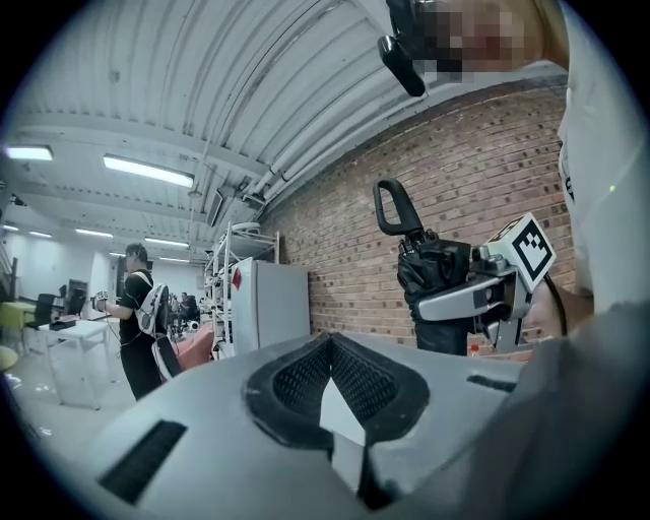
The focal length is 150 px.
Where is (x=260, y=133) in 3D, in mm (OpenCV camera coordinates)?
(-720, -1387, 1340)

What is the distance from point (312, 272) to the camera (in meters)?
1.486

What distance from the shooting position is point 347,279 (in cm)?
119.7

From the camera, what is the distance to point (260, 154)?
5.358ft

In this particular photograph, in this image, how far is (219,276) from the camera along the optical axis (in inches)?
58.53

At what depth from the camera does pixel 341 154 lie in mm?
1375

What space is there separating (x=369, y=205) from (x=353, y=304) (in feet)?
2.522

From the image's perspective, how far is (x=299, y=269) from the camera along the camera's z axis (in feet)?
4.470

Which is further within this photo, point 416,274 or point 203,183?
point 203,183

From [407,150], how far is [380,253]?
0.813m

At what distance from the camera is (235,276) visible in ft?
3.769

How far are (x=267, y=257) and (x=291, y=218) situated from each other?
0.673 metres

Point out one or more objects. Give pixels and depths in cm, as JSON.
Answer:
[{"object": "umbrella", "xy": [435, 272], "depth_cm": 17.1}]

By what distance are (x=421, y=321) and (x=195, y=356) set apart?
1939mm

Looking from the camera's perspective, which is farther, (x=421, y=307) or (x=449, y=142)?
(x=449, y=142)

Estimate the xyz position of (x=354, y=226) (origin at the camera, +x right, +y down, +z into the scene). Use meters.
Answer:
(0.233, -0.256, 1.200)

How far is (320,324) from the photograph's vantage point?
1.346m

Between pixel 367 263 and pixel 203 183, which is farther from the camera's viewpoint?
pixel 203 183
